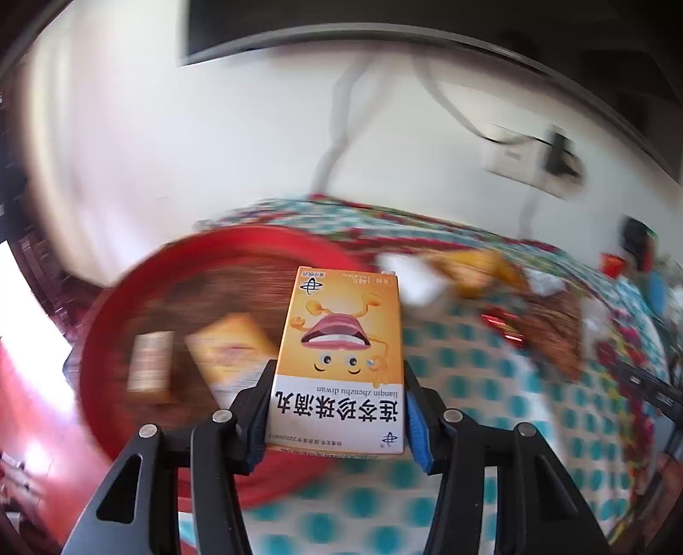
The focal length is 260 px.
**Question:** Poking the small red wrapper at pixel 504,328 so it drifts toward the small pale pack at pixel 149,363: right or left side, as the camera sees it?
[1] left [2] right
**Answer:** 2

**Question:** If this photo were printed as a transparency, would the yellow bag at pixel 474,273 appear on the right or left when viewed face-up?
[1] right [2] left
**Answer:** 1

